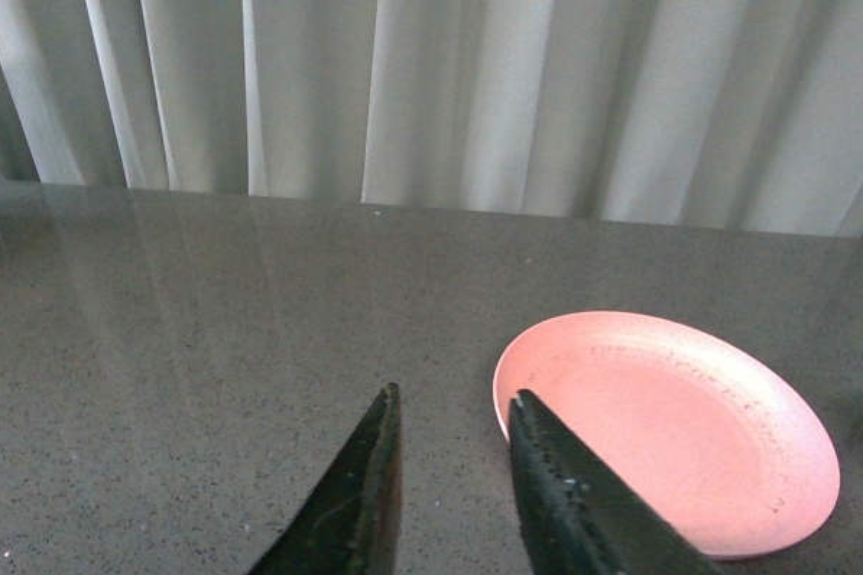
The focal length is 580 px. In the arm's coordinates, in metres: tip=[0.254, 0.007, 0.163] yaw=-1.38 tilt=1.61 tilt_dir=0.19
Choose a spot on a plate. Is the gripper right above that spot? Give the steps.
Plate: pixel (748, 509)
Where the gripper would land: below the picture
Offset right in the picture ≈ 0.220 m
Offset up in the picture ≈ 0.173 m
Picture right, in the arm's axes = (cos(yaw), sin(yaw)) = (cos(-1.38), sin(-1.38)) = (0.190, -0.982)
Picture up, in the arm's axes = (-sin(yaw), cos(yaw)) = (0.982, 0.190)
Move = offset right × picture right + offset up × picture up = 0.220 × (0.190, -0.982) + 0.173 × (0.982, 0.190) = (0.212, -0.183) m
New position = tip + move = (0.254, 0.007) + (0.212, -0.183) = (0.466, -0.176) m
Length of the move = √(0.212² + (-0.183)²) = 0.280 m
Lined up (within 0.02 m)? 0.280 ≥ 0.02, so no
